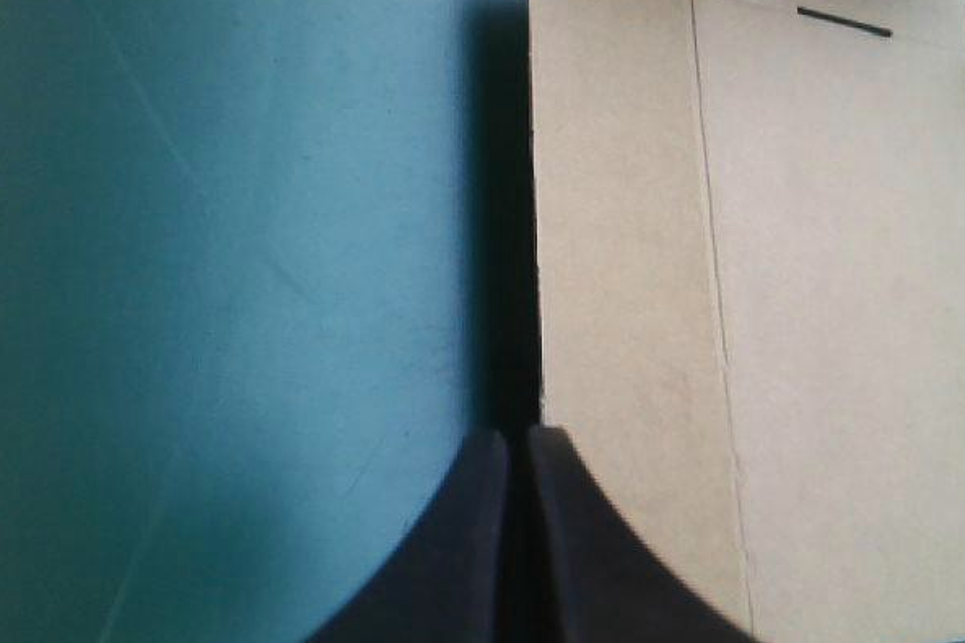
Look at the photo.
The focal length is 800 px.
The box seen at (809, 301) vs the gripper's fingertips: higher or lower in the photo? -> higher
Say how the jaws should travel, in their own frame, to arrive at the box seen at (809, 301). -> right by 0.126 meters, down by 0.058 meters, forward by 0.210 meters
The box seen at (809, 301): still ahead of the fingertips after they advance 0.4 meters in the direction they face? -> nope
